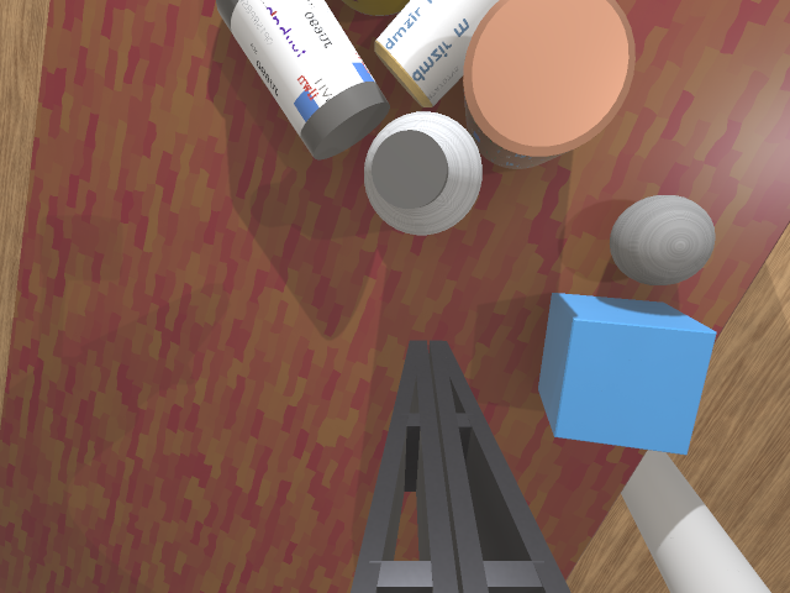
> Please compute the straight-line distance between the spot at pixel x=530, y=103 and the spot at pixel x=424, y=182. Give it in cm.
7.0
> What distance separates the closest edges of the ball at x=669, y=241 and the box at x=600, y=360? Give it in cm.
1.7
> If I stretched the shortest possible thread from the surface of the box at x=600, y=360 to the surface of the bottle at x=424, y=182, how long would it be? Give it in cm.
8.7
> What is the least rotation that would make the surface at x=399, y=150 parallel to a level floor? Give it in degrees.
0
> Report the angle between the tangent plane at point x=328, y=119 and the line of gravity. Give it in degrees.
84
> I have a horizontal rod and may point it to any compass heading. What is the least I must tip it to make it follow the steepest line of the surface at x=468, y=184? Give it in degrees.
61
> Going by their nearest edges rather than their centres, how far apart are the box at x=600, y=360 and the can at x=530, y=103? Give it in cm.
9.1
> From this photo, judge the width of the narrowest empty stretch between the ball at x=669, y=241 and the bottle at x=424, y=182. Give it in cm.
9.0
